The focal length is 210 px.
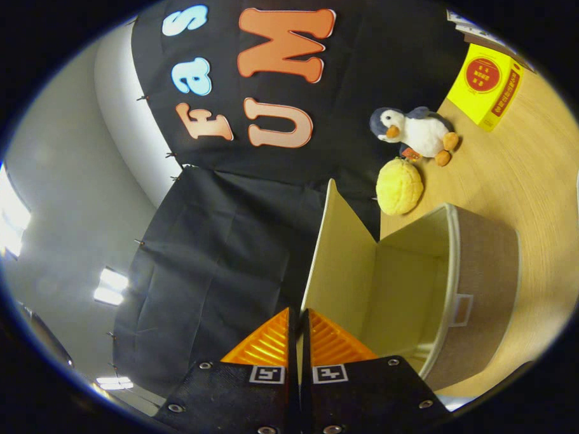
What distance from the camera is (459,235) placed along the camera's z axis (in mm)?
156

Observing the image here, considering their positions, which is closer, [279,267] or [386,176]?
[386,176]

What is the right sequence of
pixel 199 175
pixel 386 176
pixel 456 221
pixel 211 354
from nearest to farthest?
pixel 456 221
pixel 386 176
pixel 211 354
pixel 199 175

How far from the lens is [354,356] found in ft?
0.242

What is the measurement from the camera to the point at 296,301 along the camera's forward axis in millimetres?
966

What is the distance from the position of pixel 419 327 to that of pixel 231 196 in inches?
46.40

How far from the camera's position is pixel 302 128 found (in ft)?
2.644

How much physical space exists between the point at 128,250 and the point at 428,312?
3072mm

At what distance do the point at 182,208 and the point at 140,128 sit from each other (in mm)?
909

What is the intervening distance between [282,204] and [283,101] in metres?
0.652

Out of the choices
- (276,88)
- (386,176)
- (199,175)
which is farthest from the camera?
(199,175)

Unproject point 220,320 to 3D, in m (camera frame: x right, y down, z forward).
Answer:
(-0.360, 0.606, 0.908)

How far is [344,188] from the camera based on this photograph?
1.107 m

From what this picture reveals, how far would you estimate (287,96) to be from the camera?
2.177 feet

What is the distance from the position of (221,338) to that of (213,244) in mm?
589

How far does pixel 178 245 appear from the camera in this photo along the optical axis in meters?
1.091

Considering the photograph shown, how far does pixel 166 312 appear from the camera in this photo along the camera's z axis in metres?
0.910

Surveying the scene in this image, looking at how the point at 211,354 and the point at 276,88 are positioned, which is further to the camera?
the point at 211,354

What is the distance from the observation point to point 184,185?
1275 millimetres

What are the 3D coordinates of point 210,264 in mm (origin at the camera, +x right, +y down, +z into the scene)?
(-432, 288, 1044)

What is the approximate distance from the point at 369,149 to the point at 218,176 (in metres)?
0.935

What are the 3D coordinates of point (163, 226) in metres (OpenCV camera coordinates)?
(-0.796, 0.062, 1.148)
